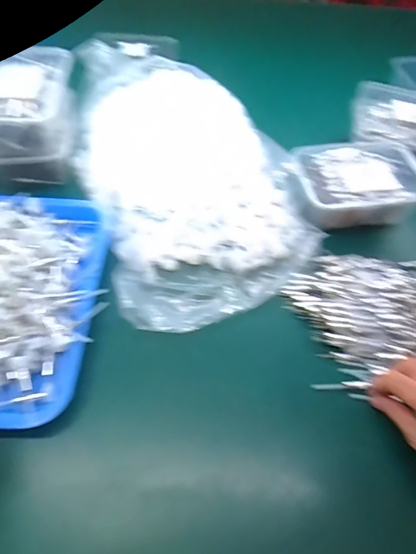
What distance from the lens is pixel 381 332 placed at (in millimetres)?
419

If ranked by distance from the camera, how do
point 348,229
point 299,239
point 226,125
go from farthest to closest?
point 226,125 → point 348,229 → point 299,239

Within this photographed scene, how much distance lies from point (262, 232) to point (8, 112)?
0.347 metres

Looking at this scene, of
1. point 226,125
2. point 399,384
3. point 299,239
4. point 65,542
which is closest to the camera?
point 399,384

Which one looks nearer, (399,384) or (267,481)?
(399,384)

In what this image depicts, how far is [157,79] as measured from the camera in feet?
2.203

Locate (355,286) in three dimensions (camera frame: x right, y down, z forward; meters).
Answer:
(0.175, 0.012, 0.451)

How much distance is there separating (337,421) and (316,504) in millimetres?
90

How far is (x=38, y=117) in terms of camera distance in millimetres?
468

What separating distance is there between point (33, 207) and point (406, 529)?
0.542 m

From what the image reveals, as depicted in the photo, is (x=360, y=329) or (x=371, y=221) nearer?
(x=360, y=329)

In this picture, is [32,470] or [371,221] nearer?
[32,470]

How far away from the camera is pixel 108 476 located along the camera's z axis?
1.404 feet

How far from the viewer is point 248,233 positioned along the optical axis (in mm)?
497

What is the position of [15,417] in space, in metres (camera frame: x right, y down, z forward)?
(-0.173, 0.127, 0.340)

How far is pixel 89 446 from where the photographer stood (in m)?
0.428

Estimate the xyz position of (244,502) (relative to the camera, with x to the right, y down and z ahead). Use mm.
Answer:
(41, 252, 423)

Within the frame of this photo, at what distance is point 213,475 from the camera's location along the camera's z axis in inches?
17.21

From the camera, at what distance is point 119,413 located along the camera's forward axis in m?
0.445

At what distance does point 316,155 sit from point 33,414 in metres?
0.470

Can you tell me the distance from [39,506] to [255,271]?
35.0 centimetres

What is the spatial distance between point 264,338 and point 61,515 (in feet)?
0.943

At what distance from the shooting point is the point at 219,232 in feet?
1.639
